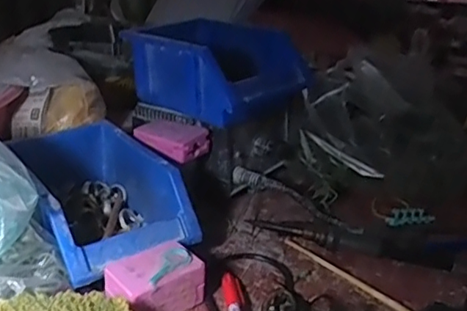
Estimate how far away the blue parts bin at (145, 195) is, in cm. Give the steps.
Edge pixels: (36, 137), (91, 284)
Actual size ≈ 14.5 cm
Apparent size = √((91 − 36)² + (284 − 137)²) = 157 px
Focal length ≈ 580 px
Depth = focal length × actual size ÷ apparent size = 580 × 14.5 ÷ 157 = 53.6 cm
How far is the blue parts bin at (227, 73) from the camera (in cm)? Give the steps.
Edge pixels: (135, 87), (304, 60)
Actual size ≈ 19.1 cm
Apparent size = √((304 − 135)² + (87 − 60)²) = 171 px
Depth = focal length × actual size ÷ apparent size = 580 × 19.1 ÷ 171 = 64.8 cm
